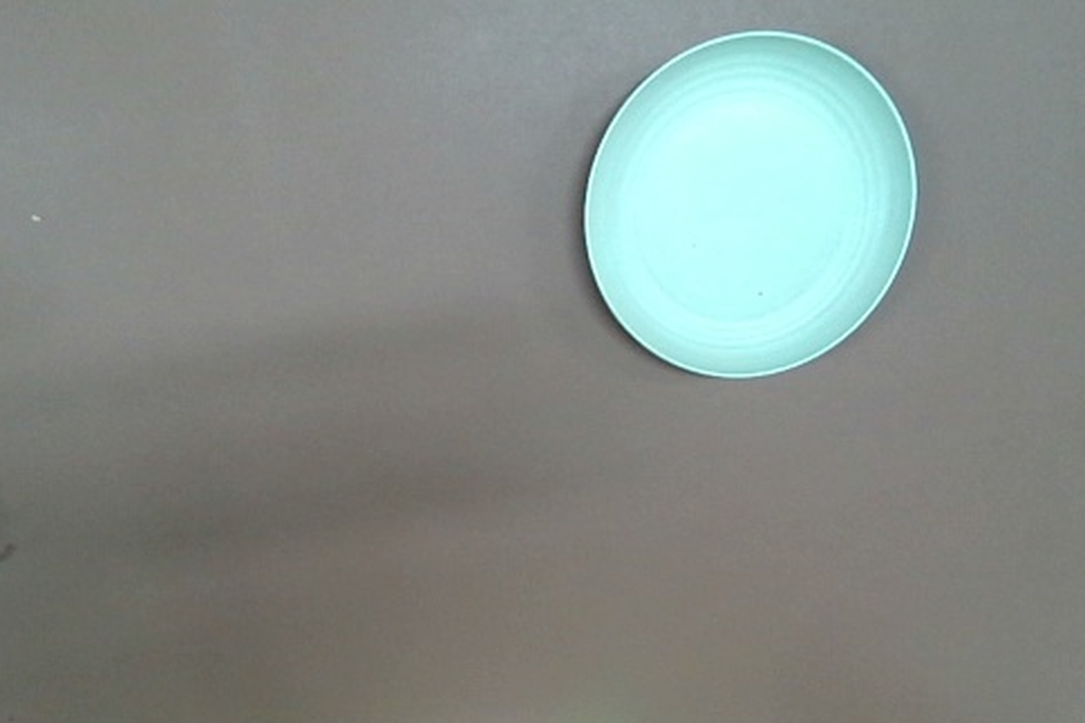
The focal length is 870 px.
How far is the round shallow pale green plate at pixel (x=750, y=202) from me, looking through this camera (cm)? Approximately 58.9 cm
Planning a pinch grasp: is the round shallow pale green plate at pixel (x=750, y=202) narrower than the 43 cm finger gap? (yes/no) Yes
